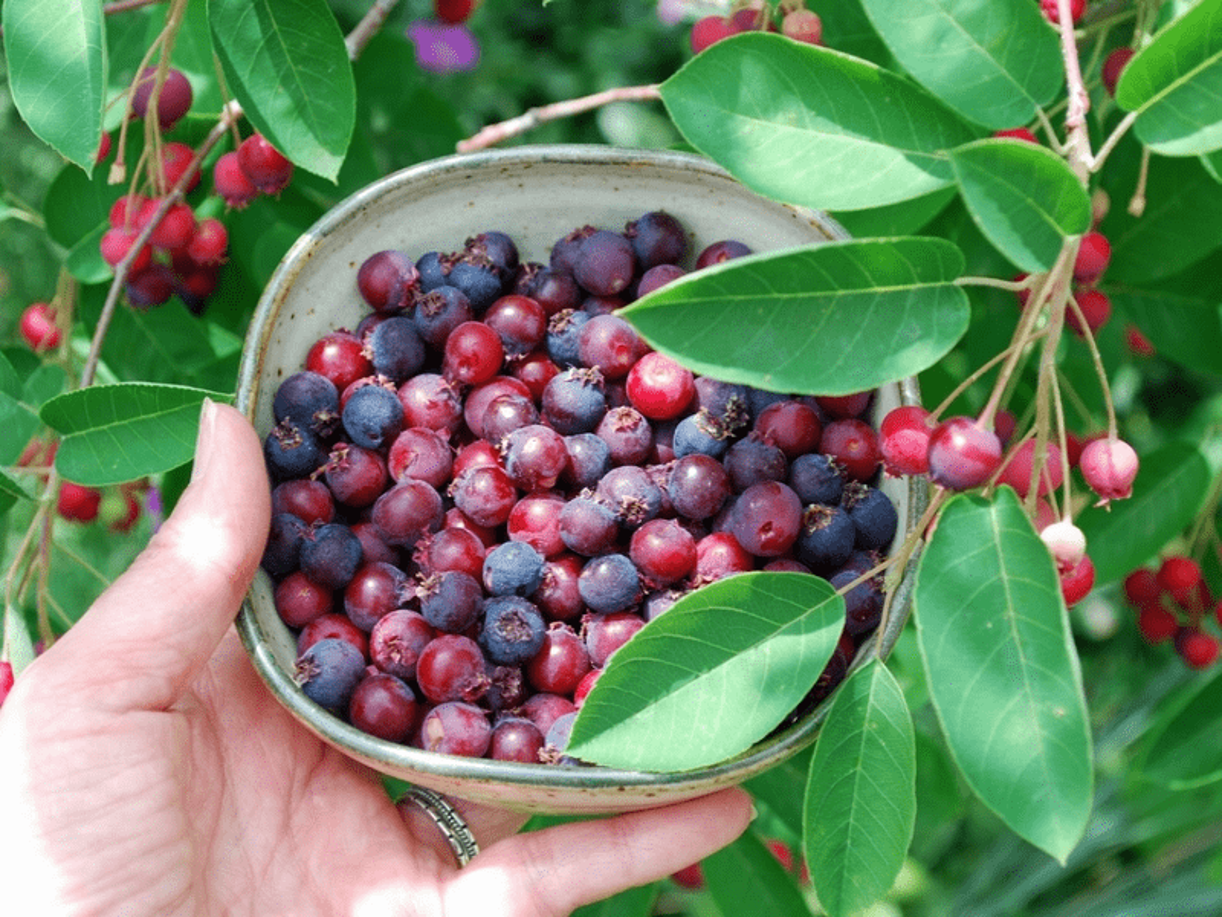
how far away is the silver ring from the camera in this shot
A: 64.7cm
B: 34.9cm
B
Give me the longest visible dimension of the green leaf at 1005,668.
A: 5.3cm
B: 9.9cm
A
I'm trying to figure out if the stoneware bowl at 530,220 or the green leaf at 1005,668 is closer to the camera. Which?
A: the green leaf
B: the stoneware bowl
A
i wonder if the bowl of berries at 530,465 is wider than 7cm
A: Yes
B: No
A
